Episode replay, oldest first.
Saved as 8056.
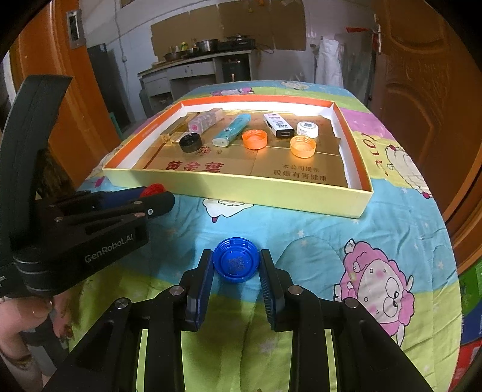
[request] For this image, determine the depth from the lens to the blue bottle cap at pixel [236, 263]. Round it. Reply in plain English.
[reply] Estimated at 12 centimeters.
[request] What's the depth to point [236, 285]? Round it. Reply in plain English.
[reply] Maybe 12 centimeters.
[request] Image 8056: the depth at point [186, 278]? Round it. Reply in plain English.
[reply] Close to 9 centimeters.
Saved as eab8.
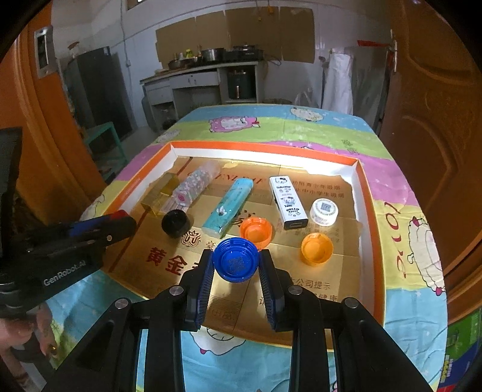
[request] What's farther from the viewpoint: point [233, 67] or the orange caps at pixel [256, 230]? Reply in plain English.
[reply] That's point [233, 67].
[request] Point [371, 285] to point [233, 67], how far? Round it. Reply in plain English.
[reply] Somewhere around 176 centimeters.
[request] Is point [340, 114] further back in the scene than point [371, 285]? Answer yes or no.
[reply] yes
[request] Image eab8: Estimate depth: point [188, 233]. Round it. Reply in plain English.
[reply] Depth: 19 centimeters.
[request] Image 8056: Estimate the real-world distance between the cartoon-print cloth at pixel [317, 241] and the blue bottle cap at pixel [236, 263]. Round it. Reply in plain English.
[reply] Straight line: 6 centimeters.
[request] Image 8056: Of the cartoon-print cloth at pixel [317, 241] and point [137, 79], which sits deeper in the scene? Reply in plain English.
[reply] That would be point [137, 79].
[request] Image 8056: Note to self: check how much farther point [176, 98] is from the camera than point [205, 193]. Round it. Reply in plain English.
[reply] by 148 centimeters
